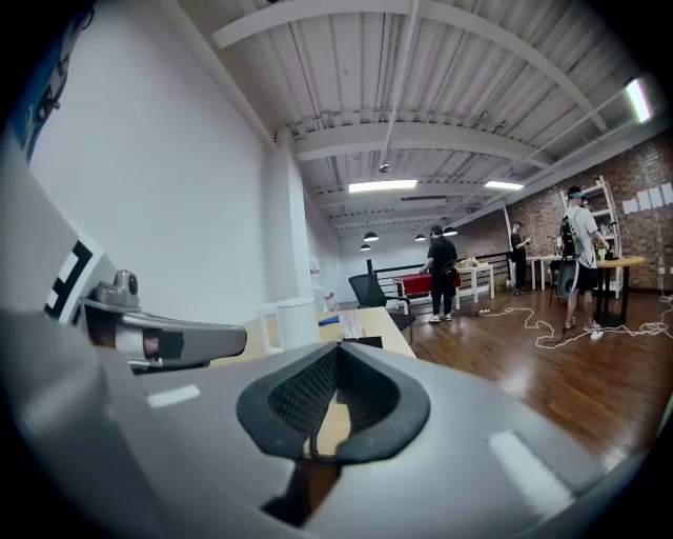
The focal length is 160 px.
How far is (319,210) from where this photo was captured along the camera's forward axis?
4.137m

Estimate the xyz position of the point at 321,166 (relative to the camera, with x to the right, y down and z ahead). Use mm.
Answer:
(-367, -1861, 2670)

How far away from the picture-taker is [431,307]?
320.6 cm

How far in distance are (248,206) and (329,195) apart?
9.209 feet

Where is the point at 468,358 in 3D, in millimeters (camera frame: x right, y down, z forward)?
(1316, 949, 1239)

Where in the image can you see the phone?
(362, 342)

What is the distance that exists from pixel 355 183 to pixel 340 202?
1.402 metres

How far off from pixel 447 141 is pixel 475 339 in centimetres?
264.8

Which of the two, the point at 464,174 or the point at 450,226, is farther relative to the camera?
the point at 450,226

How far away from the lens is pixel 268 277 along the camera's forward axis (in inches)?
59.43

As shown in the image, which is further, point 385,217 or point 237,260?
point 385,217

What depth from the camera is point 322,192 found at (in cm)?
369.2

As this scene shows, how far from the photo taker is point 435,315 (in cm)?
250.2

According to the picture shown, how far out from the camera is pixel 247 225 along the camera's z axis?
124.8 cm

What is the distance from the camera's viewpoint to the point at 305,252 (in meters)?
1.934

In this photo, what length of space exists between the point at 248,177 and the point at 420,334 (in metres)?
2.878

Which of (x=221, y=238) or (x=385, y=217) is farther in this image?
(x=385, y=217)

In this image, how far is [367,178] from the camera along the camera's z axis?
3239 mm
